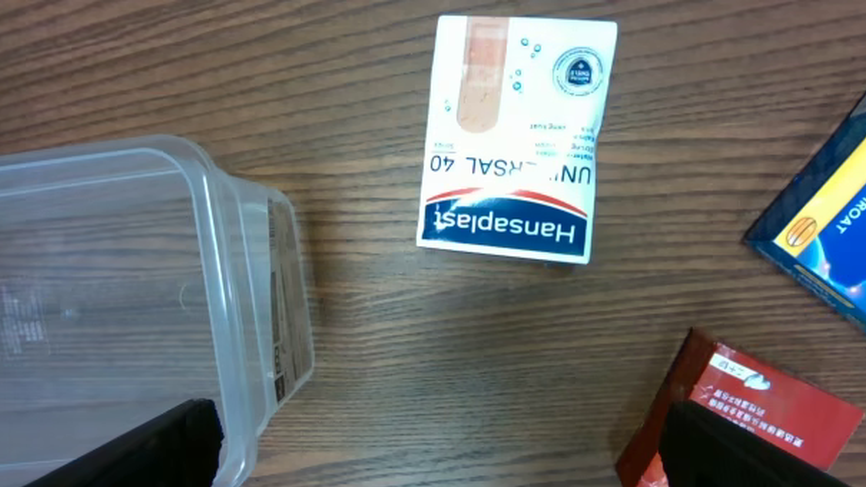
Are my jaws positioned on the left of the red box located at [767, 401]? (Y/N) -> Y.
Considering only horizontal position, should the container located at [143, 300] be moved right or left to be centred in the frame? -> Right.
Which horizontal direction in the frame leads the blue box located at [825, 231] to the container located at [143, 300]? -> Left.
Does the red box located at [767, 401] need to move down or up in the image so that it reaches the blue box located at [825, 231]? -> Up.
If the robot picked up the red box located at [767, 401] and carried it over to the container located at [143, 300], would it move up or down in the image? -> Up.
